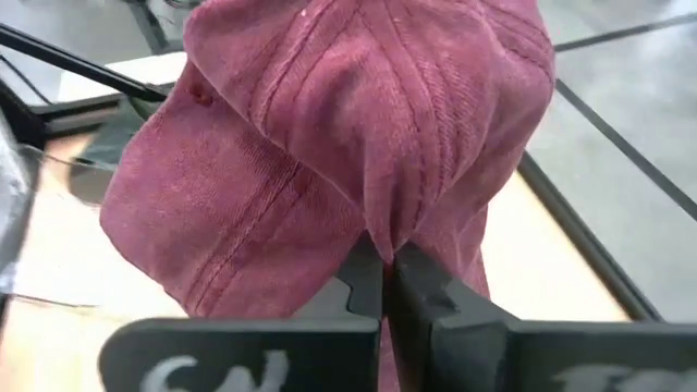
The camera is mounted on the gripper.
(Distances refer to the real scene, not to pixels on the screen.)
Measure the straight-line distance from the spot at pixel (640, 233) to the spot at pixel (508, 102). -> distance from the spot at pixel (640, 233) to the spot at pixel (508, 102) is roughly 177.6 centimetres
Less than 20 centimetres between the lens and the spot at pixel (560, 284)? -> No
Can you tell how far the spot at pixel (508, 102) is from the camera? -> By my estimate, the spot at pixel (508, 102) is 10.9 centimetres from the camera.
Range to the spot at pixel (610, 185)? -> The range from the camera to the spot at pixel (610, 185) is 158.6 centimetres.
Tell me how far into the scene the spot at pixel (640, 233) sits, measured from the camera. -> In camera coordinates, the spot at pixel (640, 233) has a depth of 144.3 centimetres.
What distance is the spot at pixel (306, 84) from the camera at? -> The camera is separated from the spot at pixel (306, 84) by 9.9 centimetres.
